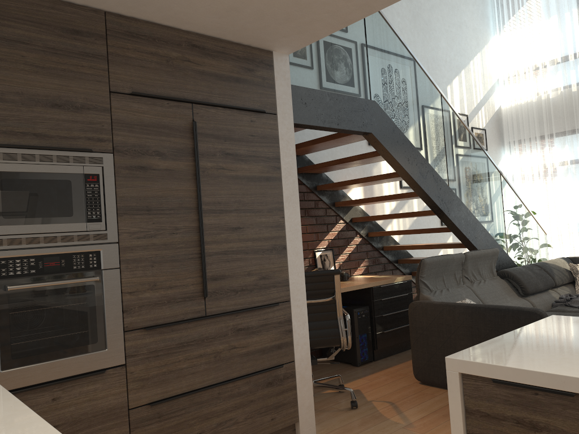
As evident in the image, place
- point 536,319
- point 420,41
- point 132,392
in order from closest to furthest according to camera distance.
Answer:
point 132,392, point 536,319, point 420,41

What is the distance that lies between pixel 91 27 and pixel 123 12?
186 millimetres

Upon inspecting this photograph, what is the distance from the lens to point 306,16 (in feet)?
8.70

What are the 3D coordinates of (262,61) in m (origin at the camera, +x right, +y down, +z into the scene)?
(-0.17, -0.95, 3.05)

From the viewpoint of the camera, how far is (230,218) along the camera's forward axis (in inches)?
111

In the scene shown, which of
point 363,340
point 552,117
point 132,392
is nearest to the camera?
point 132,392

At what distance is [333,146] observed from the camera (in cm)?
461

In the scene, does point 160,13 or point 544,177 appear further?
point 544,177

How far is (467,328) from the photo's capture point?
11.9 ft

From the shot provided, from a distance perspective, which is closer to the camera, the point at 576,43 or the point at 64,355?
the point at 64,355

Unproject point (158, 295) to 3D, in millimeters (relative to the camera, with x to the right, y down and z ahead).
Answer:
(-652, 390, 2496)

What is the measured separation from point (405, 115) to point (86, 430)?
11.1 feet

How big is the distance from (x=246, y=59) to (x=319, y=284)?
61.9 inches

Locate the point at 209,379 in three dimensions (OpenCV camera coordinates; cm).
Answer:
(-42, 86, 265)

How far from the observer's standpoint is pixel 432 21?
690 cm

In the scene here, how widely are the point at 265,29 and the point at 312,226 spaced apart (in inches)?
103

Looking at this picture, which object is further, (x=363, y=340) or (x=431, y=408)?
(x=363, y=340)

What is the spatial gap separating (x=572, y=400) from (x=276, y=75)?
2.43 m

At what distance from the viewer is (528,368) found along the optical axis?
1.34 m

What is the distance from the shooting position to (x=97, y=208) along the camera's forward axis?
2.33 m

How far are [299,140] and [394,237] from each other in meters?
1.77

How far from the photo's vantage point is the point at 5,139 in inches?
82.7

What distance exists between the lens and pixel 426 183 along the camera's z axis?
4392 millimetres
